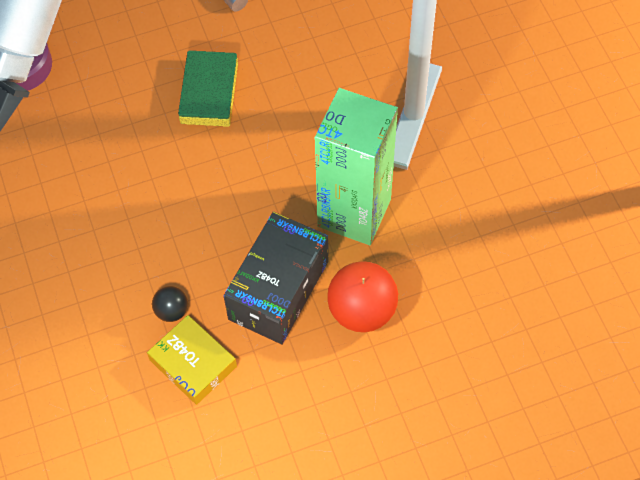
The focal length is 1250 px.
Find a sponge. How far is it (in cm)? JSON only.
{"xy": [208, 88], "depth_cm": 161.0}
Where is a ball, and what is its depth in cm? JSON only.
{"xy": [170, 304], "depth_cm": 145.3}
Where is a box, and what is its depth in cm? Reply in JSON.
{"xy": [192, 359], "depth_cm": 143.5}
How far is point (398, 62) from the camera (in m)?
1.65
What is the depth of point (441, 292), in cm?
149.9
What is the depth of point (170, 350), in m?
1.44
